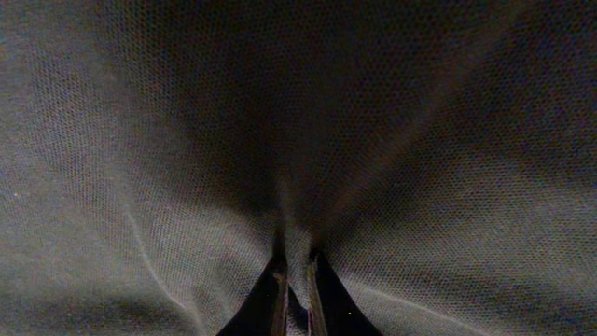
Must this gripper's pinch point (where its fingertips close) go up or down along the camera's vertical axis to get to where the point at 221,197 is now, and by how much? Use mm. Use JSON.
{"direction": "up", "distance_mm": 26}

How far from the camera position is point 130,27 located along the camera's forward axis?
2.58 inches

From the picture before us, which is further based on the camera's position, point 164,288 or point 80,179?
point 164,288

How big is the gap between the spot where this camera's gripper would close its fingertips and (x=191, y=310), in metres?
0.054

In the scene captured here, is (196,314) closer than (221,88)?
No

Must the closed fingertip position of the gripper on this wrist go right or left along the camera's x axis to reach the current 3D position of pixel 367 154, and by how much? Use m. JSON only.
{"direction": "right", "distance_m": 0.018}

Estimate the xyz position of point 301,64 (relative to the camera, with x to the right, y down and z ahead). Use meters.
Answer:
(0.001, -0.022, 0.067)

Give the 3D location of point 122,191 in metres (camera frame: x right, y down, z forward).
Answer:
(-0.053, 0.008, 0.093)

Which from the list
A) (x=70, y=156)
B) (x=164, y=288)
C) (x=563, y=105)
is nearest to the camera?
(x=563, y=105)

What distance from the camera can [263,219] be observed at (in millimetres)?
90

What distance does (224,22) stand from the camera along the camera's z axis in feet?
0.207

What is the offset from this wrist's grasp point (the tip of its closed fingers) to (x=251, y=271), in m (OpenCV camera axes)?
(-0.015, 0.000, 0.007)

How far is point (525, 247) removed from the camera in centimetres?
8.2

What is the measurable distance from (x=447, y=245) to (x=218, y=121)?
2.75 inches

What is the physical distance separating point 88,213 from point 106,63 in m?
0.054

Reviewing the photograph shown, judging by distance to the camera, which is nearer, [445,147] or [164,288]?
[445,147]

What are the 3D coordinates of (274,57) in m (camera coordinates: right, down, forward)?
(-0.005, -0.024, 0.066)

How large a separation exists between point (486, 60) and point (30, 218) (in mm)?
144

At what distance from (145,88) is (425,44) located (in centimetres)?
6.5

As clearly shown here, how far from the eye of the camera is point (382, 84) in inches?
2.61

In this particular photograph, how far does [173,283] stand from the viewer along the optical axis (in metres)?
0.113

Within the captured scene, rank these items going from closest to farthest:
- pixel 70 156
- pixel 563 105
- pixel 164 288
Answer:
pixel 563 105
pixel 70 156
pixel 164 288

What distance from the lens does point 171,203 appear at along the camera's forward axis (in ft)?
0.300

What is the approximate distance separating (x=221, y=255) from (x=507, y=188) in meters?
0.084

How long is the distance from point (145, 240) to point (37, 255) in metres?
0.051

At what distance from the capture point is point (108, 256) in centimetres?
11.1

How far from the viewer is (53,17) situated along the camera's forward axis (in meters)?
0.065
